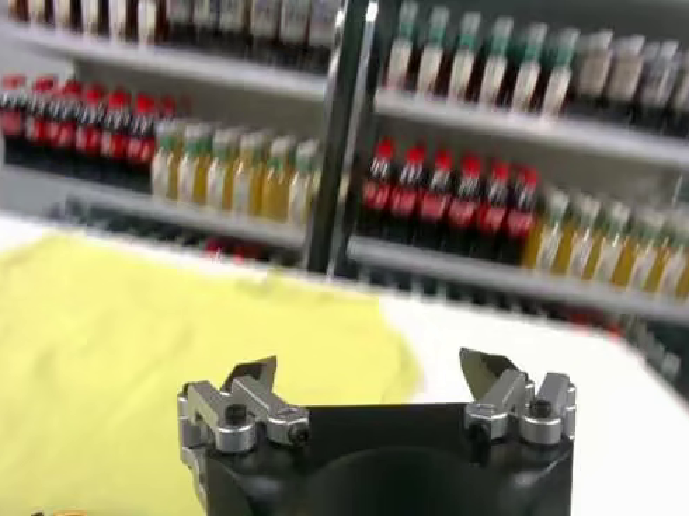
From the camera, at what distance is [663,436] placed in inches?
13.32

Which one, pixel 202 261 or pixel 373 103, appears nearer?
pixel 202 261

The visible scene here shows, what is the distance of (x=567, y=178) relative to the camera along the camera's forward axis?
3.535 ft

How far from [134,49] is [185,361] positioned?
3.076 feet

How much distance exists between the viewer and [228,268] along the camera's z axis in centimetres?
50.7

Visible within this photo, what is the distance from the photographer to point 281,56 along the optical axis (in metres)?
1.100

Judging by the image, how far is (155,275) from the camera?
18.66 inches

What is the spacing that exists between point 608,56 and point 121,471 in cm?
110.9

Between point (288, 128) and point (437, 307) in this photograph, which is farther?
point (288, 128)

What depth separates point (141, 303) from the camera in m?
0.423

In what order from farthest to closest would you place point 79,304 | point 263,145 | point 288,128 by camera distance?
point 288,128 → point 263,145 → point 79,304

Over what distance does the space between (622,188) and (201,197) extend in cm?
96.6

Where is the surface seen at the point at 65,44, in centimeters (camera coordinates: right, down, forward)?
(-62.1, -47.6, 105.8)

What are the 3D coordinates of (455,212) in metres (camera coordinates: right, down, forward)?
(0.224, -0.092, 0.932)

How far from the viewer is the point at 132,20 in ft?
3.595

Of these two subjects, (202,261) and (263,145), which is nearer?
(202,261)

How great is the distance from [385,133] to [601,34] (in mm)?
510

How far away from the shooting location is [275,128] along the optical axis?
1155 mm

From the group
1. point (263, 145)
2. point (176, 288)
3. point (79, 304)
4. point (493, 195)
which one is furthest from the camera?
point (263, 145)

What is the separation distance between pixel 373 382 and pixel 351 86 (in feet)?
2.541

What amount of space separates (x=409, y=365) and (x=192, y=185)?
783mm

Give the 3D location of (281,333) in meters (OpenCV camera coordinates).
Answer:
(-0.055, 0.065, 0.407)

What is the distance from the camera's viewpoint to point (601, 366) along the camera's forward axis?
420mm
